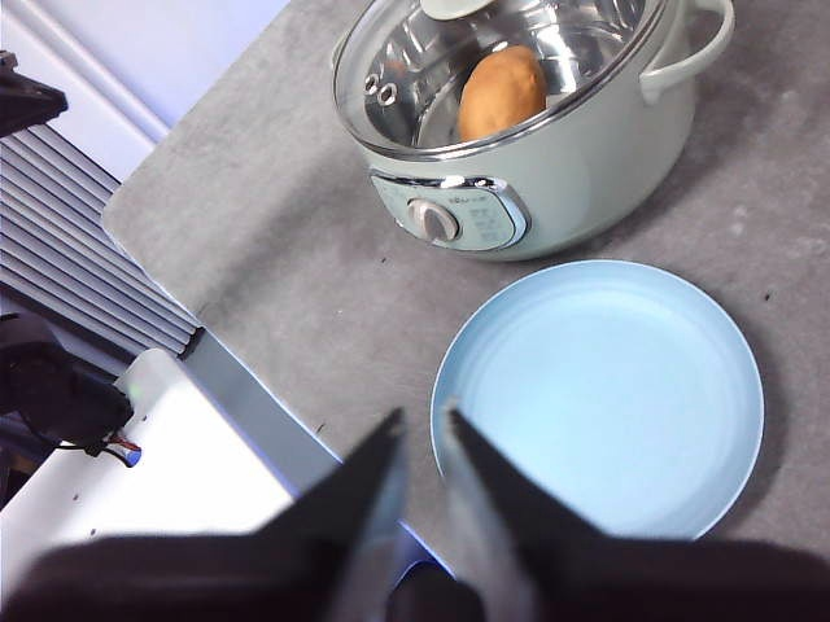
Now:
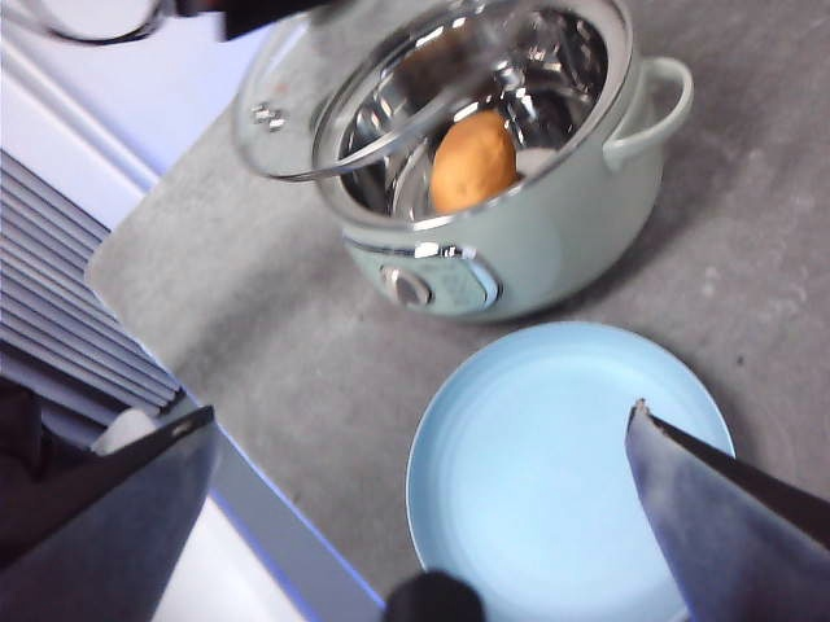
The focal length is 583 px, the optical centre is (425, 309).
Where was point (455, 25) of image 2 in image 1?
out of view
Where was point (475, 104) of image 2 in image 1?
[505, 42]
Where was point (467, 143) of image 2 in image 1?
[497, 76]
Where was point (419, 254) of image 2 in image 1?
[448, 186]
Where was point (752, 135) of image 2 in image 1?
[785, 76]
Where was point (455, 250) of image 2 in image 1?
[486, 181]
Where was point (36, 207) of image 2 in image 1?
[48, 158]
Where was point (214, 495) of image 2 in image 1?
[237, 429]
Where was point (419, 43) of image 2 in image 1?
out of view
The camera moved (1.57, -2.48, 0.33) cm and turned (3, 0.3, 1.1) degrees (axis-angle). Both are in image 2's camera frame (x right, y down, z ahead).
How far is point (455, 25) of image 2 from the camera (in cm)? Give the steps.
In image 1: out of view, so can't triangulate
Depth by eye ≈ 46.8 cm
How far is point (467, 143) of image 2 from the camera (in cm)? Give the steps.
In image 1: (497, 76)
Lens distortion: small
Corrected for the turn = (497, 76) rotated by (-3, -0.3, -1.1) degrees = (488, 110)
Parallax in y = 110 - 143 = -33 px
Pixels from centre = 110 - 309 = -199 px
Depth = (focal length × move down - pixels from centre × move ahead) / parallax = (583 × (-2.48) - (-199) × 0.33) / (-33) = (-1445.84 - (-65.67)) / (-33) = -1380.17 / (-33) = 41.8 cm
